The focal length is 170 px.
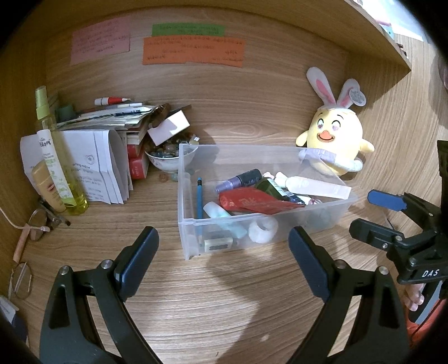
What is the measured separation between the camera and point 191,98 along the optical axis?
330mm

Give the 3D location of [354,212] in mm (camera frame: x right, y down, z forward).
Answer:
(279, 69, 286)

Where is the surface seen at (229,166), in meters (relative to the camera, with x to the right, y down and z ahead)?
(0.010, -0.028, 0.315)

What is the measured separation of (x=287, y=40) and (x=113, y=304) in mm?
479

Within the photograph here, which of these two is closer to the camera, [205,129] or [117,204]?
[117,204]

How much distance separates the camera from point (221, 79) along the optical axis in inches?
12.53

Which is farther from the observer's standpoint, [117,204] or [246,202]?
[117,204]

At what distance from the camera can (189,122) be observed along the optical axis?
0.361 m

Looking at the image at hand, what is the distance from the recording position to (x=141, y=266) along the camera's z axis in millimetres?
78

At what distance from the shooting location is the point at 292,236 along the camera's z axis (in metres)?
0.106

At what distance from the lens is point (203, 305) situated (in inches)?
6.01

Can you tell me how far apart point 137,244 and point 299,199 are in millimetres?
266

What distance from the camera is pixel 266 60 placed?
0.308 metres

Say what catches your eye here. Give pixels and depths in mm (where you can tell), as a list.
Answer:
- yellow spray bottle (56, 157)
- blue pen (199, 202): 268 mm

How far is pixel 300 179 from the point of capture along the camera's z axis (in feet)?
0.926

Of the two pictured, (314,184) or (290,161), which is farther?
(290,161)

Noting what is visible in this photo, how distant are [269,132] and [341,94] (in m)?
0.233

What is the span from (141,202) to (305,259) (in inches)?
10.25
